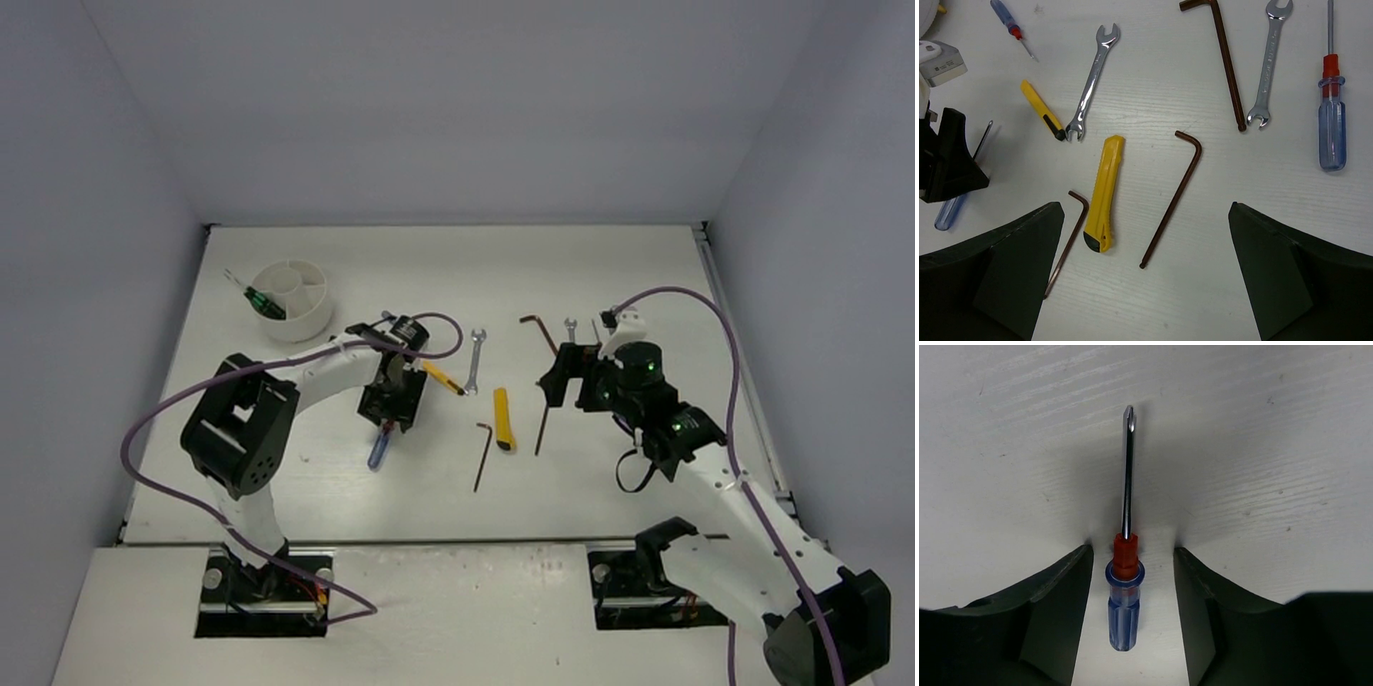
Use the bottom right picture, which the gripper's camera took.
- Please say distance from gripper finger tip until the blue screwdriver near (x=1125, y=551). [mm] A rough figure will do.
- 24mm
